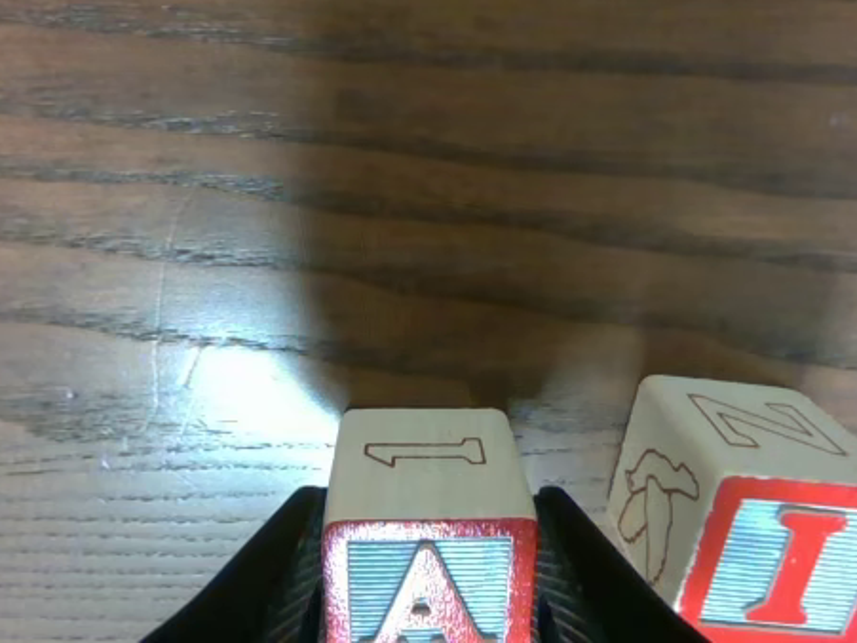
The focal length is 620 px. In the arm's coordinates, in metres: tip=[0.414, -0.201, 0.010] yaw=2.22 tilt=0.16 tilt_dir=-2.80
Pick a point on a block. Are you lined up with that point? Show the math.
Block: at (764, 512)
Spot straight below the gripper: (418, 519)
Gap right in the image ≈ 0.046 m
Gap up in the image ≈ 0.009 m
Image right, in the arm's axes = (cos(yaw), sin(yaw)) = (cos(2.22), sin(2.22)) = (-0.605, 0.797)
Image up, in the arm's axes = (-sin(yaw), cos(yaw)) = (-0.797, -0.605)
Move = gap right × image right + gap up × image up = 0.046 × (-0.605, 0.797) + 0.009 × (-0.797, -0.605) = (-0.035, 0.031) m
Goal = tip + move = (0.414, -0.201) + (-0.035, 0.031) = (0.379, -0.170) m
Length of the move = √((-0.035)² + 0.031²) = 0.047 m
Lined up (within 0.02 m)? 0.047 ≥ 0.02, so no
